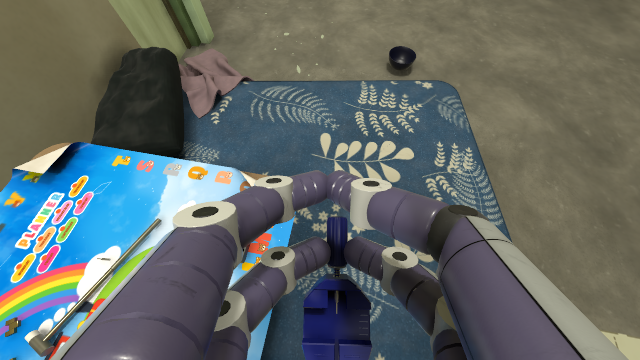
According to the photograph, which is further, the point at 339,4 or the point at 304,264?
the point at 339,4

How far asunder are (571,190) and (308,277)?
83.3cm

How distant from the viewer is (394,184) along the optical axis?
25.02 inches

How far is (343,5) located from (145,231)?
4.234 ft

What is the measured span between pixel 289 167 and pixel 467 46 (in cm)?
96.5

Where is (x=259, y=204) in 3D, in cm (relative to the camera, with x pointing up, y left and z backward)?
(-1.4, 3.4, -13.4)

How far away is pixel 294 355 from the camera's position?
471mm

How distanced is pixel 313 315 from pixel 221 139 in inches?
24.21

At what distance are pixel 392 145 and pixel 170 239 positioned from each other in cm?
66.6

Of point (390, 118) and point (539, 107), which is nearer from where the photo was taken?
point (390, 118)

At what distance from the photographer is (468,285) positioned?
0.073 m

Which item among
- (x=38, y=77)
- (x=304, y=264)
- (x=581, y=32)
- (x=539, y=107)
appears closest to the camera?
(x=304, y=264)

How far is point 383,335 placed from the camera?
486 millimetres

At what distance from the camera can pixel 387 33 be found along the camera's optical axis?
1063 millimetres

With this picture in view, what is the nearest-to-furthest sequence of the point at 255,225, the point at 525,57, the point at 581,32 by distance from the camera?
the point at 255,225, the point at 525,57, the point at 581,32

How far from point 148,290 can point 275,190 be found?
9.0cm

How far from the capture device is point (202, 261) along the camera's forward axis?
0.272 ft

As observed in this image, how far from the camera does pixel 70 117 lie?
24.87 inches

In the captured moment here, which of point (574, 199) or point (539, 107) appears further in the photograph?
point (539, 107)

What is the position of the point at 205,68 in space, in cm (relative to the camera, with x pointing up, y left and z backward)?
(43.0, 44.2, -92.5)

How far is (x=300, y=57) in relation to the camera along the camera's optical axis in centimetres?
99.1

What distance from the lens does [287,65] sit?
0.969m

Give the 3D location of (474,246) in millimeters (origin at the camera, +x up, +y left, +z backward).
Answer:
(-23, -54, -84)
